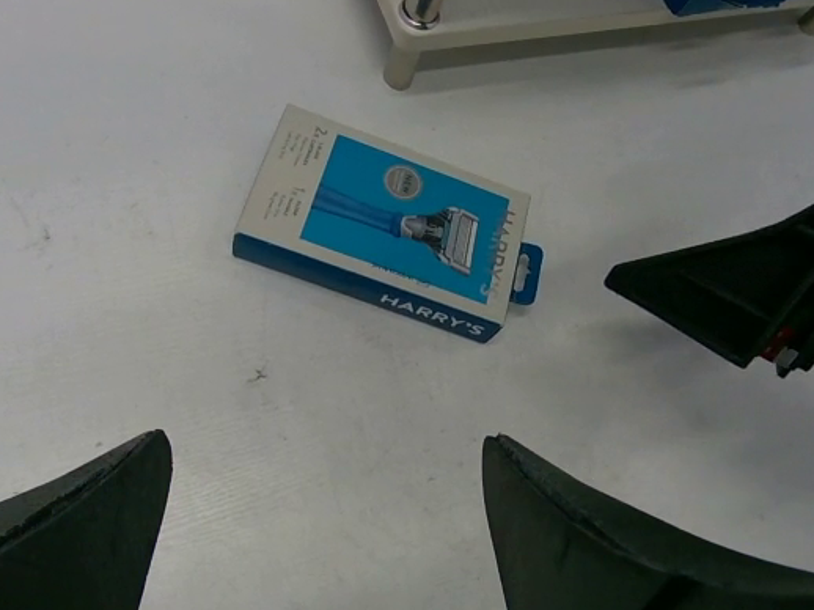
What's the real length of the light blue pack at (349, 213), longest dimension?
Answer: Taking its longest dimension, the light blue pack at (349, 213) measures about 21.0 cm.
